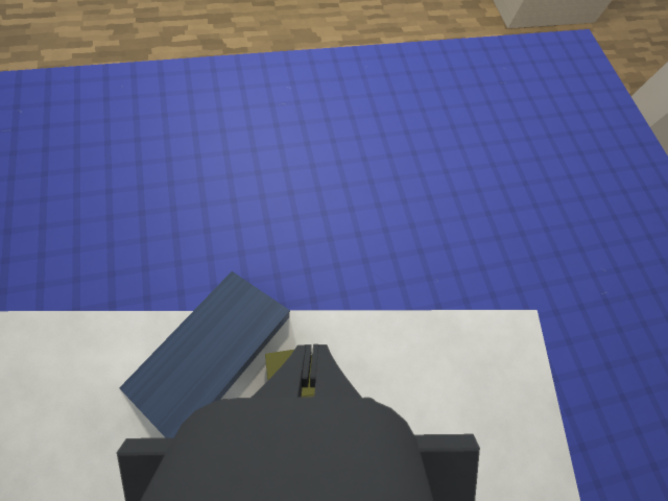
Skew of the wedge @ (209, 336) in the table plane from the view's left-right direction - 53 degrees
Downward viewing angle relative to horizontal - 66 degrees
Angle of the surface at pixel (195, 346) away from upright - 70 degrees
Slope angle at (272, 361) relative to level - 0 degrees
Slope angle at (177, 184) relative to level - 0 degrees
